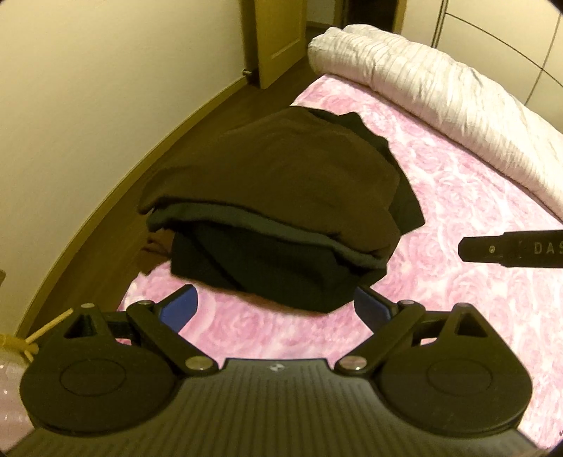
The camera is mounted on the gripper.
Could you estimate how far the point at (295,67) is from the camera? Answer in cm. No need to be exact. 149
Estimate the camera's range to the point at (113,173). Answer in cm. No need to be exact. 91
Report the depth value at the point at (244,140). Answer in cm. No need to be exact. 42
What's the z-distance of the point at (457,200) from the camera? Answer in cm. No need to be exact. 47
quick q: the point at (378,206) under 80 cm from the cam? Yes.
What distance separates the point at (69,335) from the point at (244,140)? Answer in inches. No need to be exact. 16
